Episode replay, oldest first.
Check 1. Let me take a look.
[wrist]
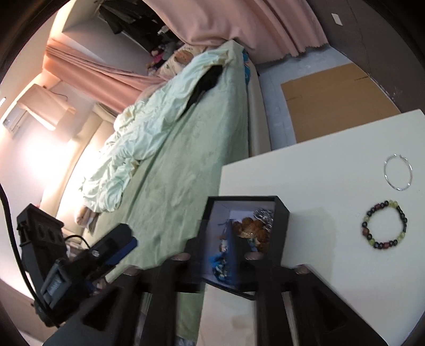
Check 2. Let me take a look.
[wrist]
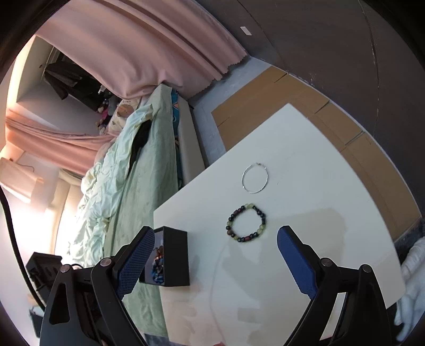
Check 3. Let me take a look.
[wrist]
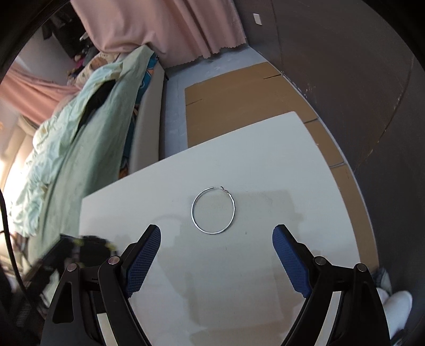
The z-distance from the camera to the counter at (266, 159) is 17.1 cm.
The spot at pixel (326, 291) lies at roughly 4.7 cm from the camera.
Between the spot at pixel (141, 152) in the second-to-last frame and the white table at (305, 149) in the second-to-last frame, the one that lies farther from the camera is the spot at pixel (141, 152) in the second-to-last frame.
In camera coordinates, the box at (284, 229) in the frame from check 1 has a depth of 18.6 cm.
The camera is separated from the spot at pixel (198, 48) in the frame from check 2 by 105.8 cm.
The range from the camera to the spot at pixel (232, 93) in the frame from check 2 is 120.2 cm.
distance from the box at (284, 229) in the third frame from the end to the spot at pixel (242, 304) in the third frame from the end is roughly 12.0 cm
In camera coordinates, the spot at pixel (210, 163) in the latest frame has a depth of 19.5 cm.
